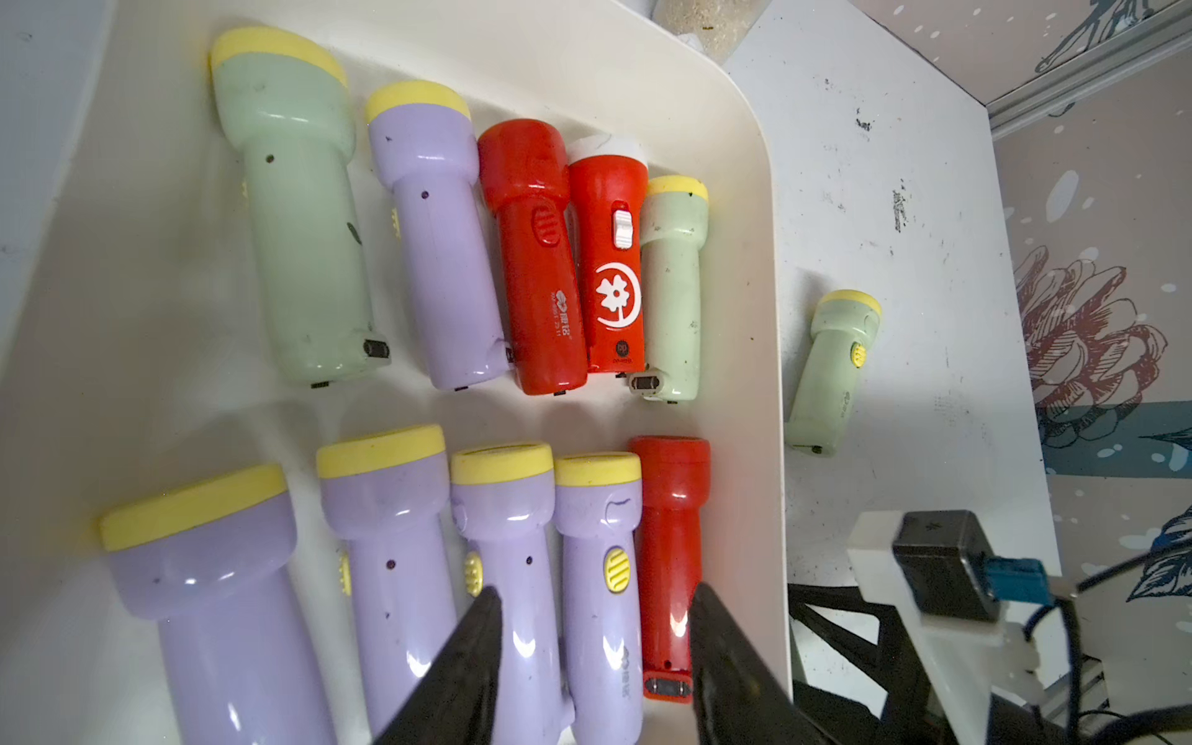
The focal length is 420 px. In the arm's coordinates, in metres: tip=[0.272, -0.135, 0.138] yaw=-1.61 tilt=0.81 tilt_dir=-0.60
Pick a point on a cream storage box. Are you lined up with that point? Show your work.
Cream storage box: pixel (740, 128)
Where the gripper would land if lowered straight down: (492, 537)
Offset right in the image ≈ 0.121 m
Offset up in the image ≈ 0.197 m
Image right, in the arm's axes = (cos(yaw), sin(yaw)) = (cos(-1.61), sin(-1.61)) = (-0.039, -0.999)
Image up, in the arm's axes = (-sin(yaw), cos(yaw)) = (0.999, -0.039)
Move = offset right × image right + offset up × image up = 0.121 × (-0.039, -0.999) + 0.197 × (0.999, -0.039) = (0.192, -0.129) m
Target = tip + move = (0.272, -0.135) + (0.192, -0.129) = (0.464, -0.264) m
Distance to move = √(0.192² + (-0.129)²) = 0.231 m
Lined up (within 0.02 m)? 0.231 ≥ 0.02, so no
